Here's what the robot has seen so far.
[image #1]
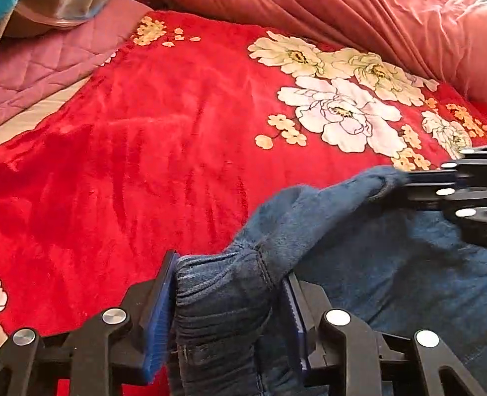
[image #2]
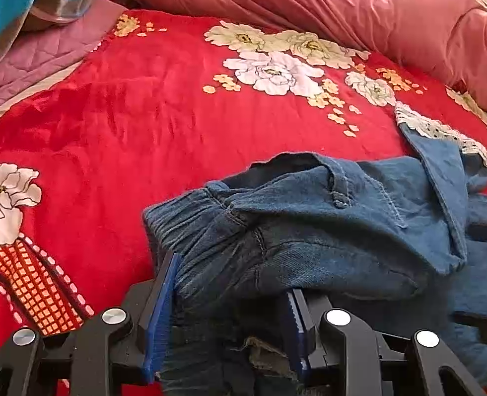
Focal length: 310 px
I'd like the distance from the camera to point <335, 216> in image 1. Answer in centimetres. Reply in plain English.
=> The depth of point <335, 216> in image 1 is 12.3 centimeters.
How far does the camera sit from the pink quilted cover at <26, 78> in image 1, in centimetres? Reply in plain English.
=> The depth of the pink quilted cover at <26, 78> in image 1 is 28.8 centimeters.
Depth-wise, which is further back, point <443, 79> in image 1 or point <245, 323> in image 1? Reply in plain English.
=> Between point <443, 79> in image 1 and point <245, 323> in image 1, the one lying at greater depth is point <443, 79> in image 1.
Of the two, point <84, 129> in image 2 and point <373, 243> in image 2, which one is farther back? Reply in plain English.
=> When point <84, 129> in image 2 and point <373, 243> in image 2 are compared by camera distance, the farther is point <84, 129> in image 2.
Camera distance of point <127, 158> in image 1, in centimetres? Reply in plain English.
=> The distance from the camera to point <127, 158> in image 1 is 22.1 centimeters.
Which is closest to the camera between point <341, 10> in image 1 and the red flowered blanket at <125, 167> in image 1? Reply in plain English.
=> The nearer to the camera, of point <341, 10> in image 1 and the red flowered blanket at <125, 167> in image 1, is the red flowered blanket at <125, 167> in image 1.
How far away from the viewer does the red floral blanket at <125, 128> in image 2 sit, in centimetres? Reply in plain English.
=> The depth of the red floral blanket at <125, 128> in image 2 is 29.0 centimeters.
